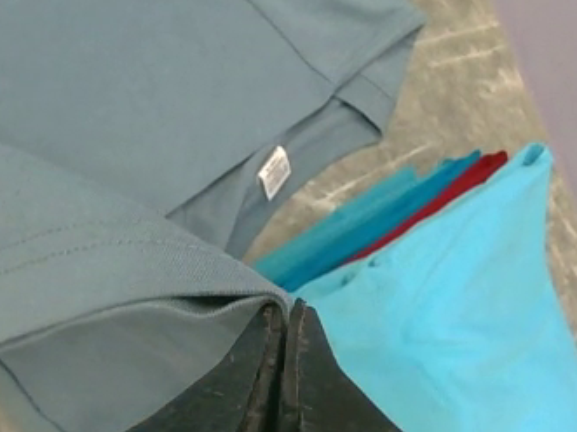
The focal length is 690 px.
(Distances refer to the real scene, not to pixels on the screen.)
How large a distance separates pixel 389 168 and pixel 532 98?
0.148m

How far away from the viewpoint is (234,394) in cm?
9.4

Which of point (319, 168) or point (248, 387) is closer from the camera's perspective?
point (248, 387)

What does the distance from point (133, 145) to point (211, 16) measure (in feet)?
0.280

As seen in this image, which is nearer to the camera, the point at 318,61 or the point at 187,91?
the point at 187,91

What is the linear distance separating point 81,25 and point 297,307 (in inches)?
10.12

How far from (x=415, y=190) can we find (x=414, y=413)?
0.460 feet

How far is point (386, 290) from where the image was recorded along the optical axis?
14.71 inches

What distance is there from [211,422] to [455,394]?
33.6 centimetres

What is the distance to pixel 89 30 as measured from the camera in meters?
0.350

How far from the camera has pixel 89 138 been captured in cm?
35.0

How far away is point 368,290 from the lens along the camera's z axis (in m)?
0.366

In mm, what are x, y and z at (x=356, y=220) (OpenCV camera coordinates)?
(42, 3, 423)

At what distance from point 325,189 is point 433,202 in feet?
0.221

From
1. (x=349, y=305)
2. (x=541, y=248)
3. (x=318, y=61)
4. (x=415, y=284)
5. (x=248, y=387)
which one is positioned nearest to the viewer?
(x=248, y=387)

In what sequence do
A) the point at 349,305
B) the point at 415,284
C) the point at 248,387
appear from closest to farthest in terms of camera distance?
the point at 248,387 < the point at 349,305 < the point at 415,284

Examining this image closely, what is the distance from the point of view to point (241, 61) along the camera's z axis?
1.279ft

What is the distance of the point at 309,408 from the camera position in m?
0.088

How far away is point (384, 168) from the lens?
17.84 inches

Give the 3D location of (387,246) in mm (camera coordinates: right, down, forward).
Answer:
(56, 17, 384)

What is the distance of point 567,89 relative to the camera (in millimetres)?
494

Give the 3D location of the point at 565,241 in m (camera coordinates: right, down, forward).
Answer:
(0.226, 0.021, 0.549)

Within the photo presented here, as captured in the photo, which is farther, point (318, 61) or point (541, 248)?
point (541, 248)
